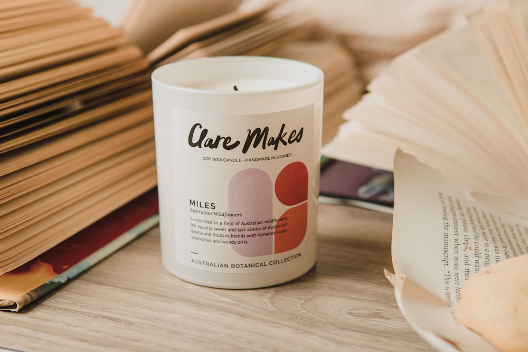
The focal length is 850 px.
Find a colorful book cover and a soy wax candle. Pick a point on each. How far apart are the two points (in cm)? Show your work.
Colorful book cover: at (356, 185), depth ≈ 48.4 cm
Soy wax candle: at (237, 169), depth ≈ 36.9 cm
Gap in the image plane ≈ 6.5 cm
Depth gap = 48.4 - 36.9 = 11.5 cm
Total distance = √(gap in the image plane² + depth gap²) = √(6.5² + 11.5²) = 13.2 cm
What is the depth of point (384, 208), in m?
0.460
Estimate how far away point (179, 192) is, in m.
0.381
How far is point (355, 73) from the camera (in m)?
0.615
